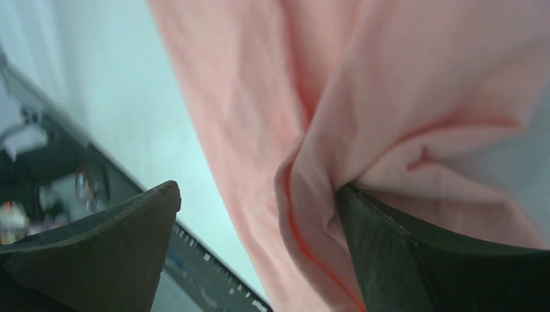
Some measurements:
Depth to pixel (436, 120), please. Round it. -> 4 in.
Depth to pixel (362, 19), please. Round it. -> 4 in.
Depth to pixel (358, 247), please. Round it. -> 5 in.
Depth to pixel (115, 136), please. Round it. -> 12 in.
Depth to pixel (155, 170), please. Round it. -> 11 in.
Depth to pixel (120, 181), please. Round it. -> 14 in.
